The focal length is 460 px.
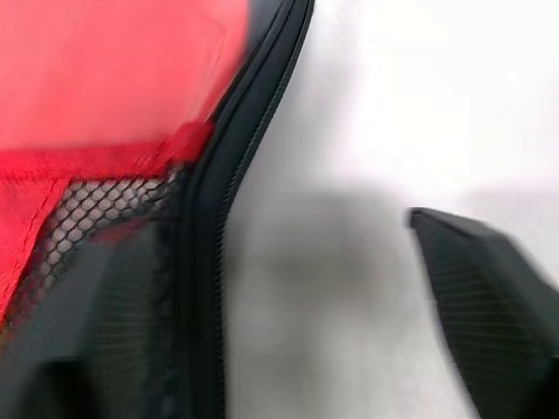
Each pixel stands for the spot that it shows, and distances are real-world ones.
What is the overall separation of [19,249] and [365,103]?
108 mm

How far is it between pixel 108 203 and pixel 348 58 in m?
0.087

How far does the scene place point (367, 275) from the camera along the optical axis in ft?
0.416

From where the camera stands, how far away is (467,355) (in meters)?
0.085

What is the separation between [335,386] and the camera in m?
0.120

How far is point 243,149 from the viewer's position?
119 millimetres

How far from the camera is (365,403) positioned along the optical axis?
11.8cm

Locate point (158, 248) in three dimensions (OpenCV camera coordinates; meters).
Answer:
(-0.025, 0.008, 0.092)

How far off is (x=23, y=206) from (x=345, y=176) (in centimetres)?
9.2

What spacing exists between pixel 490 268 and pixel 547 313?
0.41 inches

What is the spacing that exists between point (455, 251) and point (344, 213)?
0.157 feet

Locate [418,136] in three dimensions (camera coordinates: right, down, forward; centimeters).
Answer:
(4.0, -2.1, 13.6)

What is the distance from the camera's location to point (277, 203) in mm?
137

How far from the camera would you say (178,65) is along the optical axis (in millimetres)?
137

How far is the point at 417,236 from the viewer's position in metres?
0.104

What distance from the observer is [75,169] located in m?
0.125

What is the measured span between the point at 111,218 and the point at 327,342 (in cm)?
6.6

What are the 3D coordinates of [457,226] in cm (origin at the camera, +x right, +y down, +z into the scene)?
(3.3, 0.3, 9.0)
